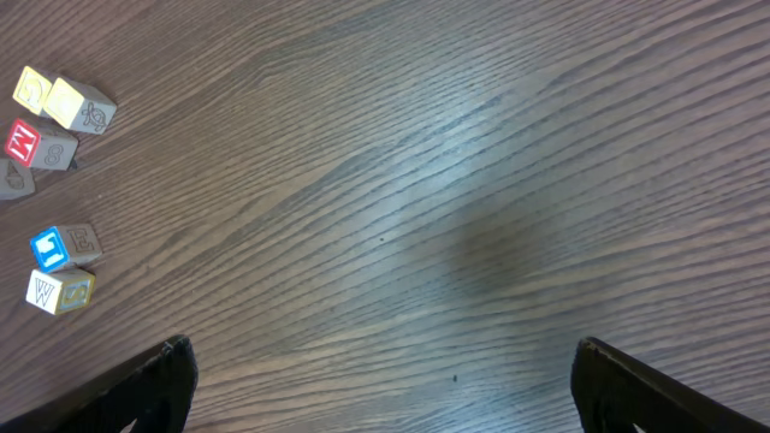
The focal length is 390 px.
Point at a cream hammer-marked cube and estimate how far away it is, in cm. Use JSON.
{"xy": [78, 106], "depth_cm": 29.5}
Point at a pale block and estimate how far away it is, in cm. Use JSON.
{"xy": [41, 144], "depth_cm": 30.8}
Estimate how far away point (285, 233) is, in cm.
29.7
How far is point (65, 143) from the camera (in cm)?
32.4
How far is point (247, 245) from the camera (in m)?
0.30
